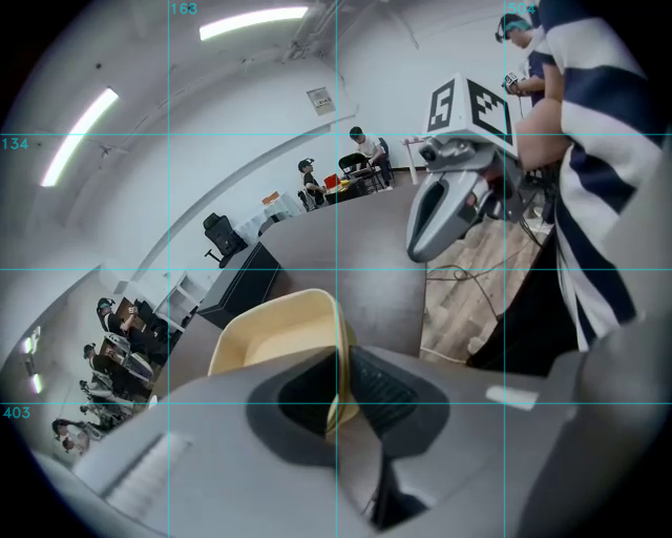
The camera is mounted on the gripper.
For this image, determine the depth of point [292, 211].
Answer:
2.23 m
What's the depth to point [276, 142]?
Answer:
2.26 m
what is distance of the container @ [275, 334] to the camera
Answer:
0.18 m
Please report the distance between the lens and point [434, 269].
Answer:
1.08 m
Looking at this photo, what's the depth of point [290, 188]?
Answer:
2.75 m
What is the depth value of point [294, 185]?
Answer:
2.77 m
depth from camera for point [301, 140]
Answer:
2.46 m
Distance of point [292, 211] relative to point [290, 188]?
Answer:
0.88 m
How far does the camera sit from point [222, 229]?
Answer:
2.30 m
